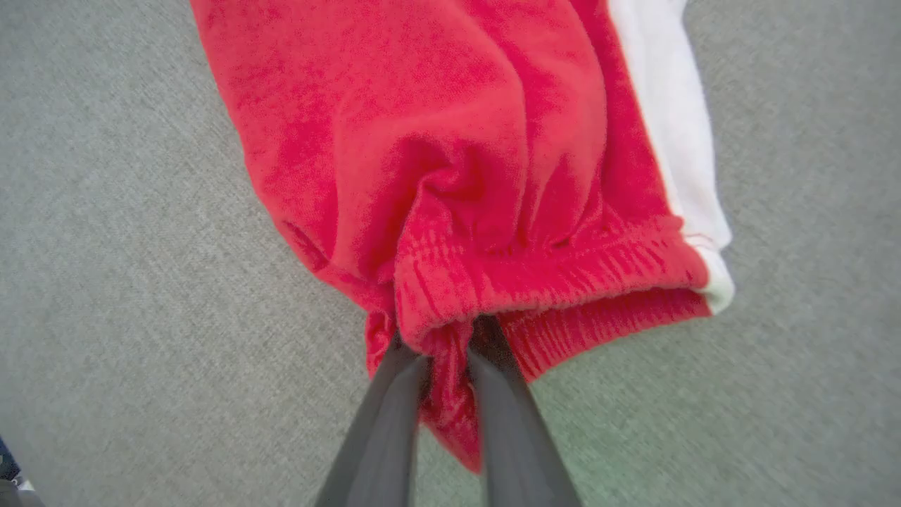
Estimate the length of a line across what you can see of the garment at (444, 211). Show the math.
Actual span ≈ 13.2 cm
Endpoints: (290, 244), (711, 155)
Span in the image = √((711 - 290)² + (244 - 155)²) = 430 px
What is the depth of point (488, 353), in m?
0.076
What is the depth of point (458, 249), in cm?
8.4
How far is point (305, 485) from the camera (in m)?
0.111
